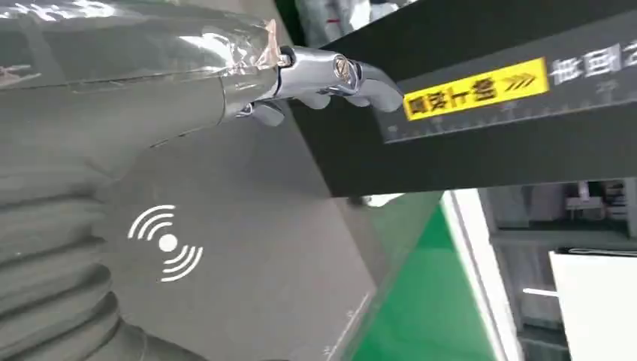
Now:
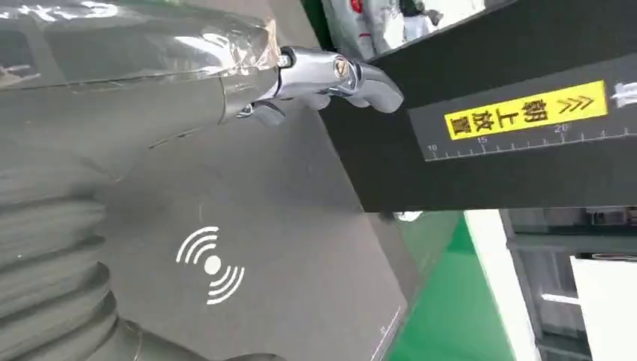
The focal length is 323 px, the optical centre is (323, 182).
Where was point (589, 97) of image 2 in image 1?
[531, 74]
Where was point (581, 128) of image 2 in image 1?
[526, 106]
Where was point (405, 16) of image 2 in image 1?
[372, 2]
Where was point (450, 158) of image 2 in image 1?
[408, 139]
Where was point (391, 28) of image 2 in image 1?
[357, 14]
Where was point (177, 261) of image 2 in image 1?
[130, 237]
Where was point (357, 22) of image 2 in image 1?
[325, 9]
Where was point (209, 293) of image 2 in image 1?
[163, 271]
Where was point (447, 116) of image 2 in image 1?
[404, 97]
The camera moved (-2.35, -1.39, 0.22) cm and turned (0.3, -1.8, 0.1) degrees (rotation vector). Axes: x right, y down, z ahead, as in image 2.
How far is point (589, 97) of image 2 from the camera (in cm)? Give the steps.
Same point in image 1: (531, 74)
Lens distortion: small
Without the rotation = (531, 74) rotated by (-0.3, 1.8, -0.1) degrees = (545, 73)
Parallax in x = 545 − 589 = -44 px
Pixels from centre = 545 − 323 = 222 px
Depth = (focal length × move right − pixels from centre × move ahead) ÷ parallax = (323 × (-2.35) − 222 × 0.22) ÷ (-44) = (-759.05 − 48.84) ÷ (-44) = -807.89 ÷ (-44) = 18.4 cm
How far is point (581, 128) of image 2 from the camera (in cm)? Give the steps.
Same point in image 1: (526, 106)
Lens distortion: small
Without the rotation = (526, 106) rotated by (-0.3, 1.8, -0.1) degrees = (540, 106)
Parallax in x = 540 − 581 = -41 px
Pixels from centre = 540 − 323 = 217 px
Depth = (focal length × move right − pixels from centre × move ahead) ÷ parallax = (323 × (-2.35) − 217 × 0.22) ÷ (-41) = (-759.05 − 47.74) ÷ (-41) = -806.79 ÷ (-41) = 19.7 cm
